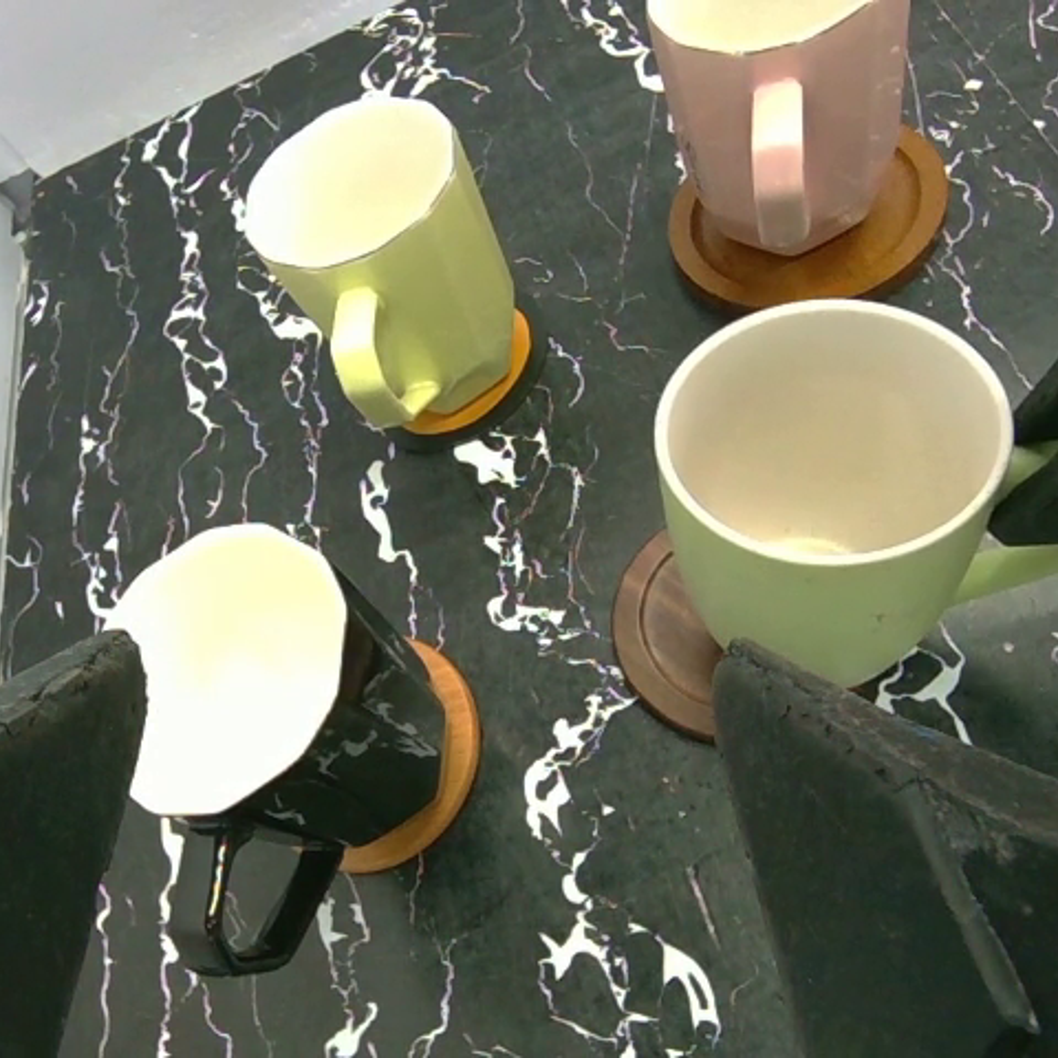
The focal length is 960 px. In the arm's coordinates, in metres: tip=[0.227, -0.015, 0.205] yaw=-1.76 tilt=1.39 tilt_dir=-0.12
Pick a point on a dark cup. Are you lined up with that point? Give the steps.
Dark cup: at (358, 787)
Where the gripper would land if it went straight down: (639, 862)
Error right in the image ≈ -0.068 m
Error up in the image ≈ 0.013 m
Image right, in the arm's axes = (cos(yaw), sin(yaw)) = (cos(-1.76), sin(-1.76)) = (-0.188, -0.982)
Image up, in the arm's axes = (-sin(yaw), cos(yaw)) = (0.982, -0.188)
Move = error right * image right + error up * image up = -0.068 * (-0.188, -0.982) + 0.013 * (0.982, -0.188) = (0.026, 0.064) m
New position = tip + move = (0.227, -0.015) + (0.026, 0.064) = (0.253, 0.049) m
Distance to move = sqrt(0.026^2 + 0.064^2) = 0.069 m
Lined up (within 0.02 m)? 0.069 >= 0.02, so no
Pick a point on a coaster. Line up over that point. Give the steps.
Coaster: at (869, 258)
Where the gripper would land if it went straight down: (639, 862)
Error right in the image ≈ 0.115 m
Error up in the image ≈ 0.219 m
Image right, in the arm's axes = (cos(yaw), sin(yaw)) = (cos(-1.76), sin(-1.76)) = (-0.188, -0.982)
Image up, in the arm's axes = (-sin(yaw), cos(yaw)) = (0.982, -0.188)
Move = error right * image right + error up * image up = 0.115 * (-0.188, -0.982) + 0.219 * (0.982, -0.188) = (0.193, -0.154) m
New position = tip + move = (0.227, -0.015) + (0.193, -0.154) = (0.420, -0.169) m
Distance to move = sqrt(0.193^2 + (-0.154)^2) = 0.247 m
Lined up before the move (within 0.02 m)? 0.247 >= 0.02, so no
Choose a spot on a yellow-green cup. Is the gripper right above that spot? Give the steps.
Yellow-green cup: at (371, 236)
Where the gripper would land if it went straight down: (639, 862)
Error right in the image ≈ -0.053 m
Error up in the image ≈ 0.189 m
Image right, in the arm's axes = (cos(yaw), sin(yaw)) = (cos(-1.76), sin(-1.76)) = (-0.188, -0.982)
Image up, in the arm's axes = (-sin(yaw), cos(yaw)) = (0.982, -0.188)
Move = error right * image right + error up * image up = -0.053 * (-0.188, -0.982) + 0.189 * (0.982, -0.188) = (0.196, 0.017) m
New position = tip + move = (0.227, -0.015) + (0.196, 0.017) = (0.423, 0.002) m
Distance to move = sqrt(0.196^2 + 0.017^2) = 0.197 m
Lined up (within 0.02 m)? 0.197 >= 0.02, so no
